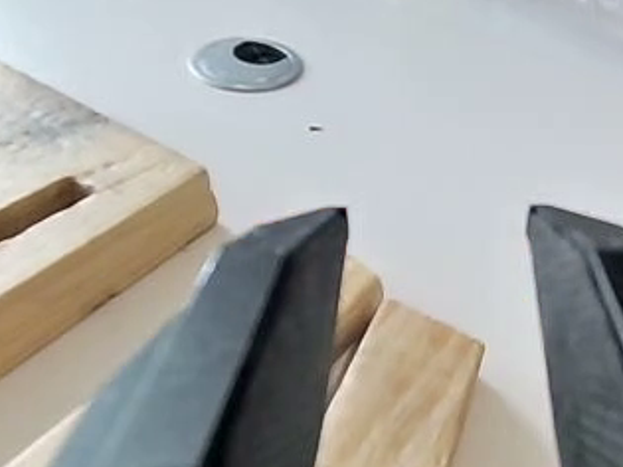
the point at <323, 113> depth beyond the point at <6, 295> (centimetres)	11.9
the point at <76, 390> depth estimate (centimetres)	18.6
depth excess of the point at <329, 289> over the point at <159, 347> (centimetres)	2.3
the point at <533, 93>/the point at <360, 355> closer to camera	point at <360, 355>
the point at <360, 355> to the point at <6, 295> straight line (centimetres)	9.8
